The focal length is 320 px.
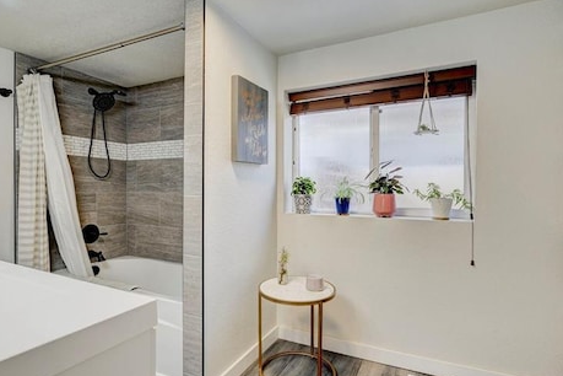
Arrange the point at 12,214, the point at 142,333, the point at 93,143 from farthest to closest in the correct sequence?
the point at 93,143 → the point at 12,214 → the point at 142,333

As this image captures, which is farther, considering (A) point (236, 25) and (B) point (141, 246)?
(B) point (141, 246)

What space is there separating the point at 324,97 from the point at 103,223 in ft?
7.59

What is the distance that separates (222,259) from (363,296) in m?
1.05

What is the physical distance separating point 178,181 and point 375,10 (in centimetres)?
208

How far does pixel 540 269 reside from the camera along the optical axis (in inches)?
72.8

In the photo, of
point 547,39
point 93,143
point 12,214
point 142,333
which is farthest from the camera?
point 93,143

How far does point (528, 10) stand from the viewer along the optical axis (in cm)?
187

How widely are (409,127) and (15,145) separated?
288cm

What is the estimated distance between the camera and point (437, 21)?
2.07 meters

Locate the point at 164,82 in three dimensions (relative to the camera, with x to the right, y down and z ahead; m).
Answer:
(-1.13, -1.01, 3.10)

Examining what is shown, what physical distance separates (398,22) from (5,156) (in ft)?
9.42

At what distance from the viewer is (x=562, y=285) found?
1.81 m

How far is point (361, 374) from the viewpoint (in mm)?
2084

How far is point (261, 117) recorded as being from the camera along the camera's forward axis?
7.38 feet

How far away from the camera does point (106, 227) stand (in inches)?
119

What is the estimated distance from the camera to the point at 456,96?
7.02 feet

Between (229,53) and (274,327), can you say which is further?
(274,327)

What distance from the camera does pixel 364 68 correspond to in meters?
2.29

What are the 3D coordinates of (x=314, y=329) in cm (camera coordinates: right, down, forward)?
(24, 106, 243)

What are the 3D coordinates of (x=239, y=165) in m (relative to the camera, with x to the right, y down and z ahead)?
(-0.27, -0.15, 2.07)

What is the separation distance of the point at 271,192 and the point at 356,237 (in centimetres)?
70
